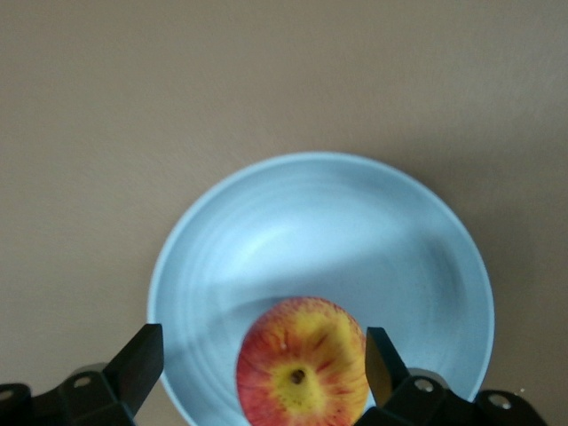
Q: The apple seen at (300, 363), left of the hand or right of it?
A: Right, judging by the image.
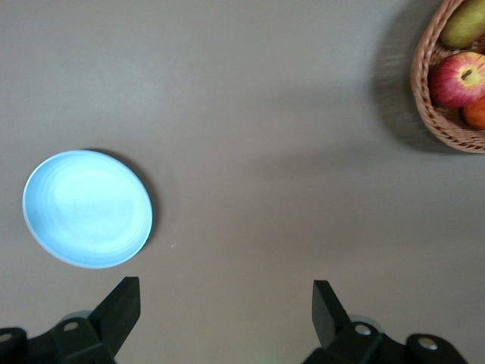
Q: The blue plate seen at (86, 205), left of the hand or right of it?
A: Left, judging by the image.
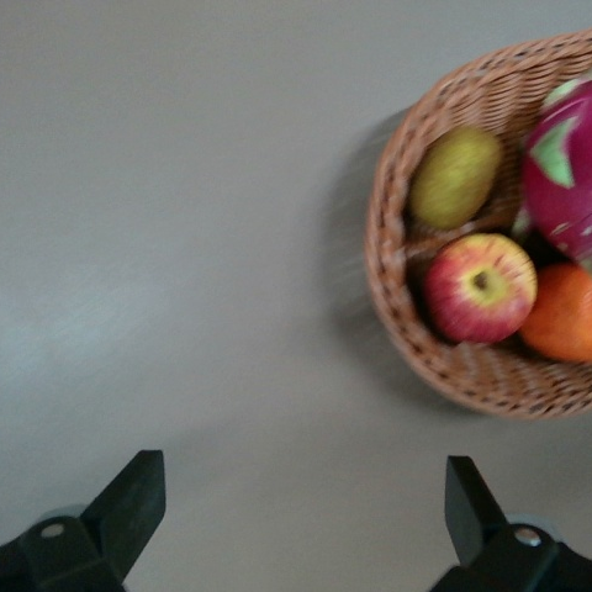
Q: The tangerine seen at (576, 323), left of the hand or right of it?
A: Right, judging by the image.
